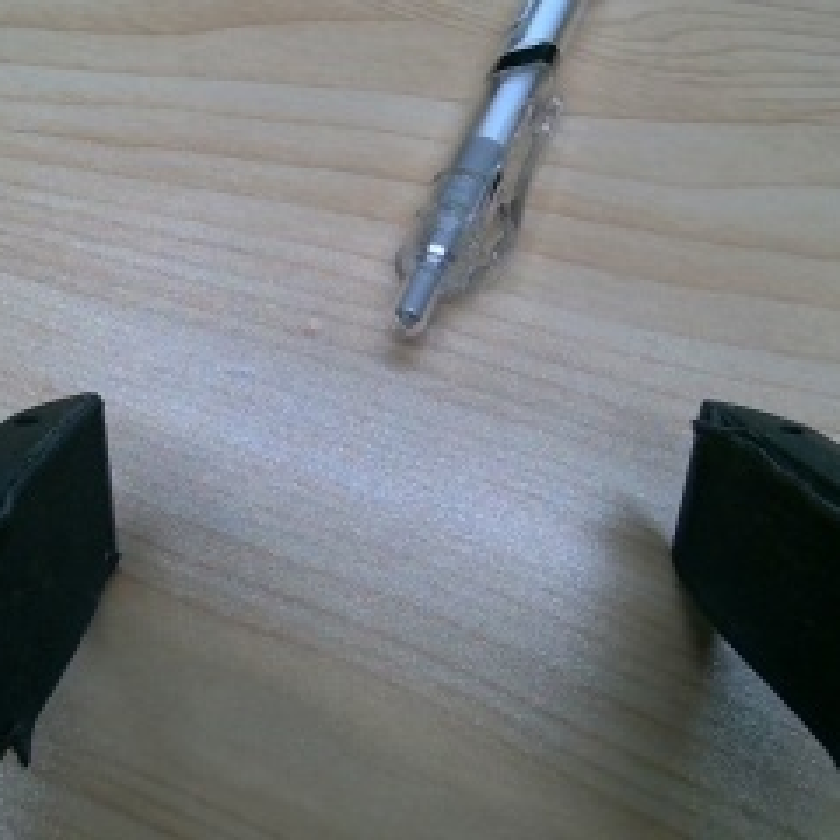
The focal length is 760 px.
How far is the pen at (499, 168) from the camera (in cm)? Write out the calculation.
True size ≈ 1.2 cm
Endpoints: (460, 149), (526, 182)
Size in pixels = √((526 - 460)² + (182 - 149)²) = 74 px
Depth = focal length × true size / size in pixels = 760 × 1.2 / 74 = 12.3 cm
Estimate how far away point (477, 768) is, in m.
0.090
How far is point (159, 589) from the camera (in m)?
0.100
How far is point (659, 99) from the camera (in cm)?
14.2
